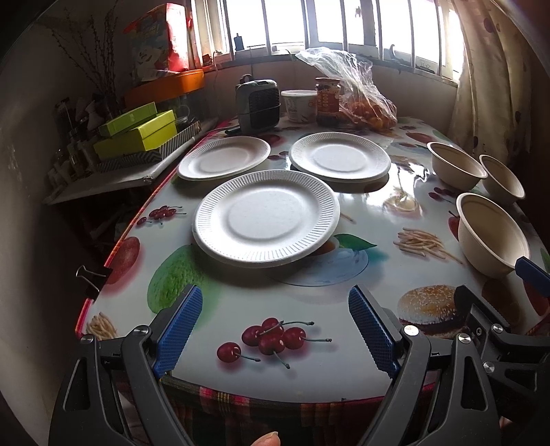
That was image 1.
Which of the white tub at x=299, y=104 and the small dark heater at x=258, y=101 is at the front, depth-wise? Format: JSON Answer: {"result": "small dark heater"}
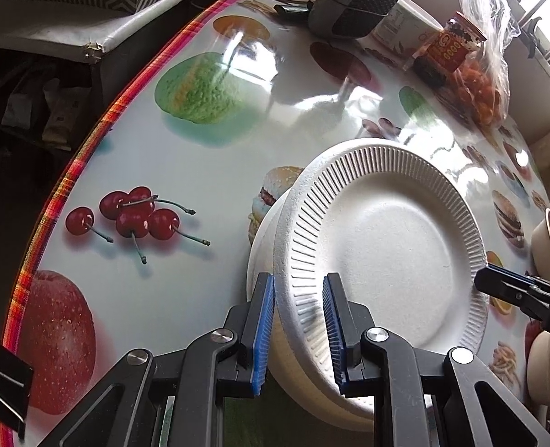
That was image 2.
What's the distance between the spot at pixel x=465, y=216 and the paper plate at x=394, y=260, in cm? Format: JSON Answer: {"result_cm": 8.3}
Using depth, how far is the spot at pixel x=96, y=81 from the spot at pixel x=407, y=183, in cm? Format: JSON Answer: {"result_cm": 34.5}
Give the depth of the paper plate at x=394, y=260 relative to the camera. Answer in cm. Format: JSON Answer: {"result_cm": 15.9}
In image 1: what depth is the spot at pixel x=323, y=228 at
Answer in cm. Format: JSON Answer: {"result_cm": 21.6}
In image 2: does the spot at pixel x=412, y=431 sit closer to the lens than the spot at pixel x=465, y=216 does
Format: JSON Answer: {"result": true}
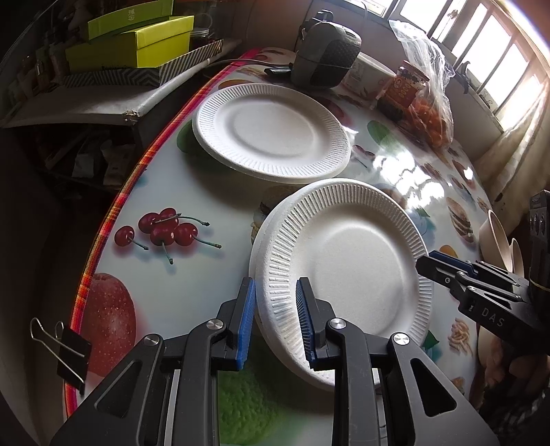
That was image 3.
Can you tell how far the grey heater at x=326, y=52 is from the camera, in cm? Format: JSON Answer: {"result_cm": 22.0}
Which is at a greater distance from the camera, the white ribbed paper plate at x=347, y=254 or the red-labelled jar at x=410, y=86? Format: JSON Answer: {"result": "red-labelled jar"}
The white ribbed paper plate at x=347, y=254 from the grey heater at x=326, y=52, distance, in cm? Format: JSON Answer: {"result_cm": 28.9}
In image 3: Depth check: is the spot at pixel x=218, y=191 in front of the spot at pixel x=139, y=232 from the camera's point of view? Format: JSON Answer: {"result": false}
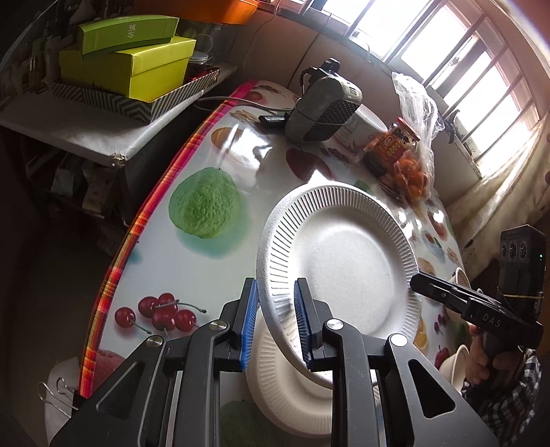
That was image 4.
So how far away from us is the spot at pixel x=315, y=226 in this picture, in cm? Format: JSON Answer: {"result_cm": 16.2}
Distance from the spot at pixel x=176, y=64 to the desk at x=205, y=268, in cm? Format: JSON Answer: {"result_cm": 33.7}
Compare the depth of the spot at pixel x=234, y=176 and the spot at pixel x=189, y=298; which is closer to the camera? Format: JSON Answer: {"result": "spot at pixel x=189, y=298"}
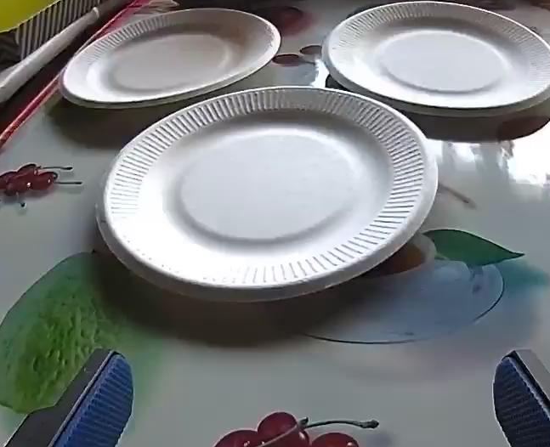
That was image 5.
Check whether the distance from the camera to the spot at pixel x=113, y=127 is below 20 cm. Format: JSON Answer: {"result": false}
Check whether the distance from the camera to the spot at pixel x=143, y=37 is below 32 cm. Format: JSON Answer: {"result": false}
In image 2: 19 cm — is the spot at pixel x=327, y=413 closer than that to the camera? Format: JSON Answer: {"result": true}
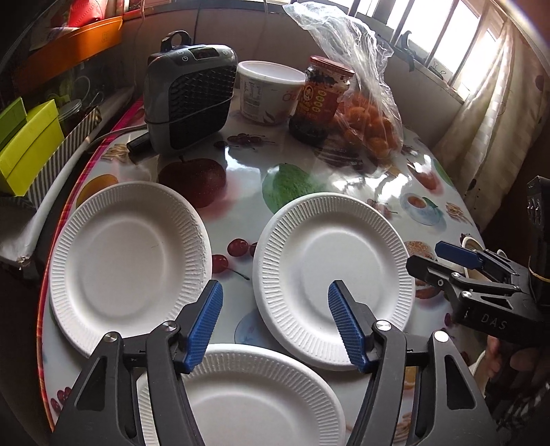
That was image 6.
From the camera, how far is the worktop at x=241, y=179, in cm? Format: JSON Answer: {"result_cm": 23.8}
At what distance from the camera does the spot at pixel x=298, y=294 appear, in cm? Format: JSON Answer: {"result_cm": 17.8}
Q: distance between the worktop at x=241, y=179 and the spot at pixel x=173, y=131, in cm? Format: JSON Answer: {"result_cm": 9.7}
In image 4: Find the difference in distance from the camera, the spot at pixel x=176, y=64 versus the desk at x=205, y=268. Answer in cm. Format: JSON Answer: {"result_cm": 6.6}
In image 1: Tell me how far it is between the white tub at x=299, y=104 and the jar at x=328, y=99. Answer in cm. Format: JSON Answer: {"result_cm": 8.6}
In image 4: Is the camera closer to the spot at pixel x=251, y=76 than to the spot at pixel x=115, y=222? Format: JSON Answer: {"result": false}
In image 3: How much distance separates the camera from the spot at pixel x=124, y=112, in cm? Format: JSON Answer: {"result_cm": 19.6}
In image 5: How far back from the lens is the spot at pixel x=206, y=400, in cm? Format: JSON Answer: {"result_cm": 18.4}
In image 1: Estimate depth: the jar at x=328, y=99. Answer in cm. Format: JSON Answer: {"result_cm": 44.6}
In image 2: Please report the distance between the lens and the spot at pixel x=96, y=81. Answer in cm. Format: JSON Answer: {"result_cm": 25.4}
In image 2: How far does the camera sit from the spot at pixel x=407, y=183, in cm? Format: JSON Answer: {"result_cm": 17.7}
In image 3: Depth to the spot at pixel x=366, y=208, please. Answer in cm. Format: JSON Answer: {"result_cm": 17.3}
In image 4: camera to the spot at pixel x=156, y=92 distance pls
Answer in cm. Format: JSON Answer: {"result_cm": 25.2}
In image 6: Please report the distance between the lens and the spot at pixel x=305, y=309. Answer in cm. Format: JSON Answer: {"result_cm": 17.1}
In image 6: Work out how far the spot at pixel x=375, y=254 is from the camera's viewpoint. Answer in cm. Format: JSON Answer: {"result_cm": 21.5}
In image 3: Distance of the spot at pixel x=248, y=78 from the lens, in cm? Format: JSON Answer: {"result_cm": 27.5}
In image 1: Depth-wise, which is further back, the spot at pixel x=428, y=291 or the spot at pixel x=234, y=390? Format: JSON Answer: {"result": "spot at pixel x=428, y=291"}
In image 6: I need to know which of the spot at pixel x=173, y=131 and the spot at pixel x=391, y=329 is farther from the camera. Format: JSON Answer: {"result": "spot at pixel x=173, y=131"}
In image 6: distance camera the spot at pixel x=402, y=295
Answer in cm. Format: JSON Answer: {"result_cm": 18.7}
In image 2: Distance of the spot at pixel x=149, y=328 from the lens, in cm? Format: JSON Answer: {"result_cm": 12.6}
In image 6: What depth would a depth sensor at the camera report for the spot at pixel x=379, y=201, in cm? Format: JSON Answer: {"result_cm": 27.3}
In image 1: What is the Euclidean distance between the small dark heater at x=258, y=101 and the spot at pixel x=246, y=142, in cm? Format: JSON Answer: {"result_cm": 12.0}
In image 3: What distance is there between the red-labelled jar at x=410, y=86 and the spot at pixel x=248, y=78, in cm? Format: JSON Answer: {"result_cm": 30.4}
